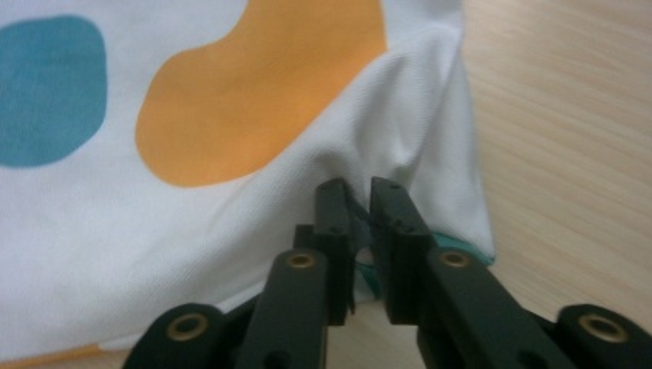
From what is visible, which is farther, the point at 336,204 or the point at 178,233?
the point at 178,233

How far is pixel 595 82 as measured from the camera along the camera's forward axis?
203 mm

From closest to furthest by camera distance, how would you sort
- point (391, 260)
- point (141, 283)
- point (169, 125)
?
point (391, 260)
point (141, 283)
point (169, 125)

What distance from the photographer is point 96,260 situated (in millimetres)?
135

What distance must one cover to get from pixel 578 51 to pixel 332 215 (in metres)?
0.225

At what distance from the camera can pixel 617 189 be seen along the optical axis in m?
0.171

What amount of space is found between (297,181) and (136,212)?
0.086 metres

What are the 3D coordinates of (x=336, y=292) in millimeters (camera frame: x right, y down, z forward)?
(2, 25, 78)

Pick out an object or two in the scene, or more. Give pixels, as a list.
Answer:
- fabric (359, 210)

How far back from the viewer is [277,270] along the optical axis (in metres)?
0.067

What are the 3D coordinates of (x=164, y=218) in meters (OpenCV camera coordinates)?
(-0.072, 0.015, 0.148)

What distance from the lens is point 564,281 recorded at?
0.489 ft

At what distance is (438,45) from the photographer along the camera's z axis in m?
0.165

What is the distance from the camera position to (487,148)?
18.0cm

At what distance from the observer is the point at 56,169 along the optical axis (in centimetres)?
16.8

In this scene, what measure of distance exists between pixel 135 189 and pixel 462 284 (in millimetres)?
156

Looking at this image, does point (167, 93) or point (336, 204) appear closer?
point (336, 204)
